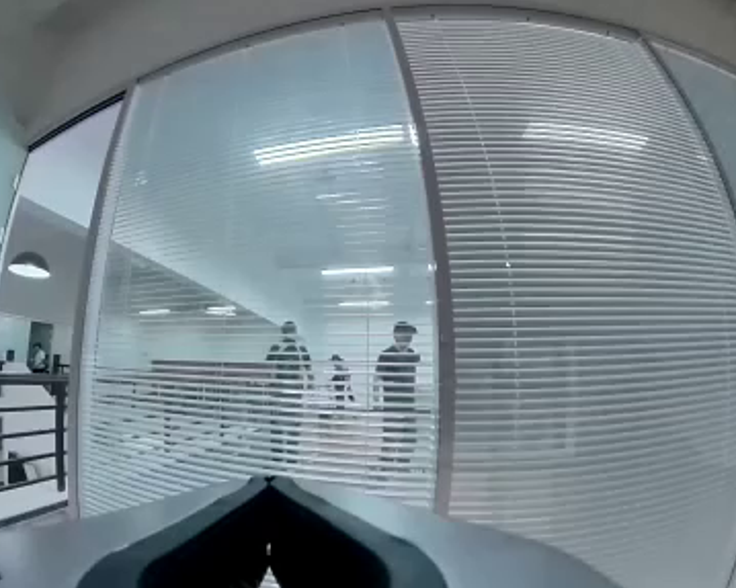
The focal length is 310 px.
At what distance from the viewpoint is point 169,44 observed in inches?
36.50

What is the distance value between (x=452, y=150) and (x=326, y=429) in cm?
72.4

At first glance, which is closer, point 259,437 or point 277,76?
point 259,437

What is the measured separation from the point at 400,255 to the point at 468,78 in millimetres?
586

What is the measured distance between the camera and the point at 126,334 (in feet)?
2.205

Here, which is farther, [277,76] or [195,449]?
[277,76]

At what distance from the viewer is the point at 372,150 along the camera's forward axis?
78.4 centimetres

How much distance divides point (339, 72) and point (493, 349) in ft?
2.822

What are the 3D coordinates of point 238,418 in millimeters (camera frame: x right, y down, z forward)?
(-284, 290, 630)

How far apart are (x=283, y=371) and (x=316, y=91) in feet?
2.620

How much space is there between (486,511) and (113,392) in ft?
3.214

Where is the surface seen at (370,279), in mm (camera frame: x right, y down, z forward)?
(5, -32, 707)

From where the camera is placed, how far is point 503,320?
67.9 centimetres

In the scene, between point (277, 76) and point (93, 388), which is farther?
point (277, 76)

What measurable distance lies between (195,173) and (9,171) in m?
1.228

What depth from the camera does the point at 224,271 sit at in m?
0.713

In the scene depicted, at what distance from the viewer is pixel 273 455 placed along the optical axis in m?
0.612

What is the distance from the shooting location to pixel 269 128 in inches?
31.89

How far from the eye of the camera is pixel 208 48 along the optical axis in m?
0.904

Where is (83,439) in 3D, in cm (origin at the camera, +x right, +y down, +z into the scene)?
(-81.6, 43.7, 59.4)

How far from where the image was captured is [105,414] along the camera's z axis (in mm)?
616
